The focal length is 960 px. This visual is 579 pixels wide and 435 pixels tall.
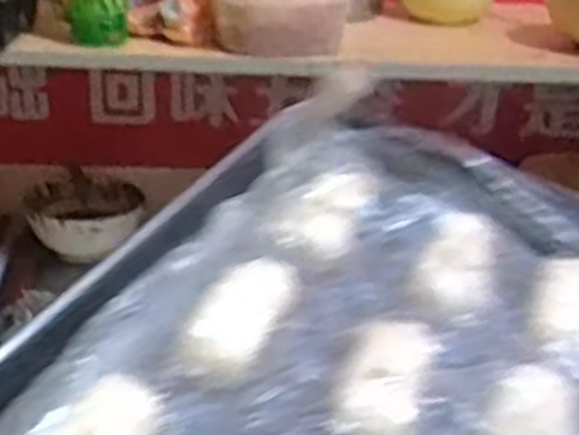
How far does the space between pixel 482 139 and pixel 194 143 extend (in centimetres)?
47.5

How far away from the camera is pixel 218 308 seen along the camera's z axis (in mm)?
573

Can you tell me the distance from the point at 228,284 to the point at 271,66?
0.597 metres

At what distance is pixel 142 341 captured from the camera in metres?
0.533

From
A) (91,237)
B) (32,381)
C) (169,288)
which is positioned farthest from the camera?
(91,237)

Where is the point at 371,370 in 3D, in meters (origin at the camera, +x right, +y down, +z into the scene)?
(0.046, 0.087, 0.544)

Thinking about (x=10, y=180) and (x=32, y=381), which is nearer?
(x=32, y=381)

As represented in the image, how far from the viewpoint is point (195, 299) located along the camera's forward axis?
1.889ft

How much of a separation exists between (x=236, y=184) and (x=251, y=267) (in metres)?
0.074

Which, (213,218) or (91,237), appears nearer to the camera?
(213,218)

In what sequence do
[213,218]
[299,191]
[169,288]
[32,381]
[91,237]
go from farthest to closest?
[91,237] > [299,191] > [213,218] > [169,288] > [32,381]

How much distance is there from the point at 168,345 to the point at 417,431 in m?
0.146

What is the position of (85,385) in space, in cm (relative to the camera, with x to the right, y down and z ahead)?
(-10.8, 8.8, 49.3)

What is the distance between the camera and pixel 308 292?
60.3 cm

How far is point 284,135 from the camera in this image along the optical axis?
699mm

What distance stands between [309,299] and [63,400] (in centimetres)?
17.6

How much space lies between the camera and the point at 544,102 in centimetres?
155.0

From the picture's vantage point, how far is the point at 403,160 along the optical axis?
2.445 ft

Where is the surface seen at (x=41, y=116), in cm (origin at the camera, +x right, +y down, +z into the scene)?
(-40.7, -16.5, 157.0)

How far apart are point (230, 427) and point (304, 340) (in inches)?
3.38

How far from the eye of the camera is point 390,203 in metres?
0.687

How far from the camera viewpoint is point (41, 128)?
5.170 ft
